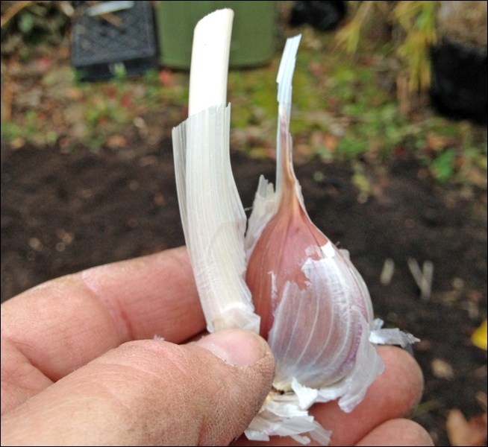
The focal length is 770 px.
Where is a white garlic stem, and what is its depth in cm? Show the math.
Pixel: (213, 183)
Edge pixels: (204, 18), (221, 328)
Span in pixels = sqrt((221 - 204)**2 + (328 - 18)**2) = 310 px
Actual span ~ 6.9 cm
Depth = focal length * actual span / span in pixels = 770 * 6.9 / 310 = 17.1 cm
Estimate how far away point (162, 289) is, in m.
0.217
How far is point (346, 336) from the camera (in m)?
0.176
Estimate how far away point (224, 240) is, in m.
0.177
